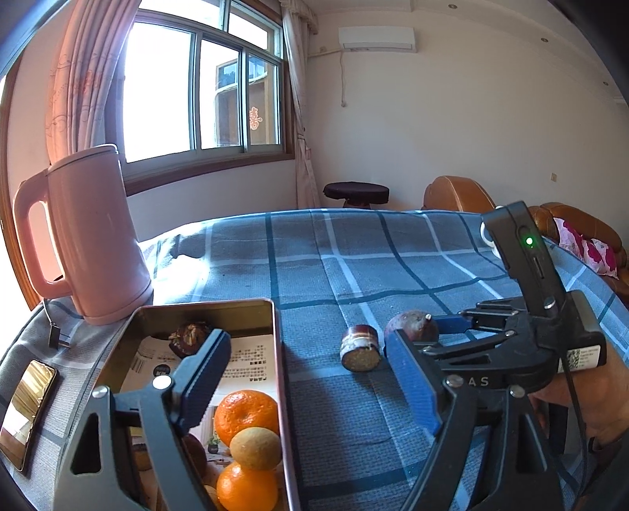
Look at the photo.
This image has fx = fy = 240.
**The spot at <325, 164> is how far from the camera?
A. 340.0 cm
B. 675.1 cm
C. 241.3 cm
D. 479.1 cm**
C

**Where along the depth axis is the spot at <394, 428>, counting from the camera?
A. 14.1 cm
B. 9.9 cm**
A

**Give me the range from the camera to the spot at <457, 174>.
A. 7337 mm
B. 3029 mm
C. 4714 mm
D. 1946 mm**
D

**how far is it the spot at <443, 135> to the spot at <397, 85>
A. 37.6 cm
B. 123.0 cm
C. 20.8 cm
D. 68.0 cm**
D

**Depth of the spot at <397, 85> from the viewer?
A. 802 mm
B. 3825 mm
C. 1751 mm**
C

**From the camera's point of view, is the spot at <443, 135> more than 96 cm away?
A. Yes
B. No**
A

